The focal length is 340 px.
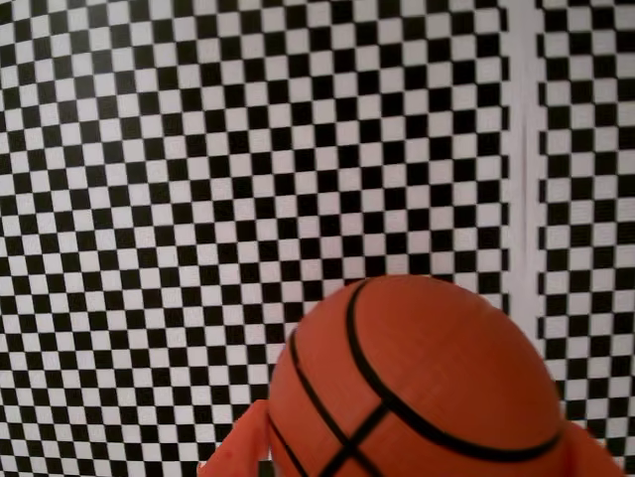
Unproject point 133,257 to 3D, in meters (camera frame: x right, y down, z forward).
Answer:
(-0.057, 0.004, 0.108)

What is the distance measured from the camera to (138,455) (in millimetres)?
116

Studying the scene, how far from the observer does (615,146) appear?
9.5 cm

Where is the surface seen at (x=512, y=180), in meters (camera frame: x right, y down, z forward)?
(0.056, -0.018, 0.098)

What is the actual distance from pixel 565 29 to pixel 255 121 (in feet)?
0.292

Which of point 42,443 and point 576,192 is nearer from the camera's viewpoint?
point 576,192

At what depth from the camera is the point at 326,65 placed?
0.098m

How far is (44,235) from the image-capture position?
4.33 inches

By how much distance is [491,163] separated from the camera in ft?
0.320

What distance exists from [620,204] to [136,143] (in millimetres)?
142

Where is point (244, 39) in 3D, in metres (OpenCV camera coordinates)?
(-0.020, -0.058, 0.099)

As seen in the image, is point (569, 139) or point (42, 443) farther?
point (42, 443)

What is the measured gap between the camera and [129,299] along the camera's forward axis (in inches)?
4.33

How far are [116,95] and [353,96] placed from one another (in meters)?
0.071

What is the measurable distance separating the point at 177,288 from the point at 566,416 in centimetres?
12.6

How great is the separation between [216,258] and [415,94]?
2.97 inches

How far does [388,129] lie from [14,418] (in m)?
0.159

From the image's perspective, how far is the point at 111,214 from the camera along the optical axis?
0.352ft

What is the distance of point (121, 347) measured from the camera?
11.2cm

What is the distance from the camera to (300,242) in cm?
10.4
